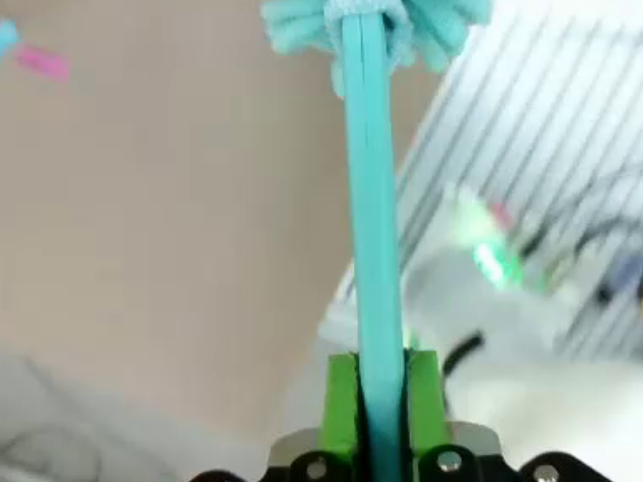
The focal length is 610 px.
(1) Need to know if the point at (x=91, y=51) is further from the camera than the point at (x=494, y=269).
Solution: no
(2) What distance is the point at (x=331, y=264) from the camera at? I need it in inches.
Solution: 22.3 in
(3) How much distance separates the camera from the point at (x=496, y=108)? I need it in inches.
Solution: 25.7 in
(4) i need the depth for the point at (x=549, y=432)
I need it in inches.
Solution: 16.1 in
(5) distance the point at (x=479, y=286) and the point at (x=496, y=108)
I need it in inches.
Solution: 7.9 in
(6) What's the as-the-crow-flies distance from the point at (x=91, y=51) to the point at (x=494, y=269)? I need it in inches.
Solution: 18.2 in
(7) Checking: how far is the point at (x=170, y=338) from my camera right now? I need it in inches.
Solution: 23.4 in
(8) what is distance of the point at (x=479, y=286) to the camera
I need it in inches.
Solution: 24.6 in
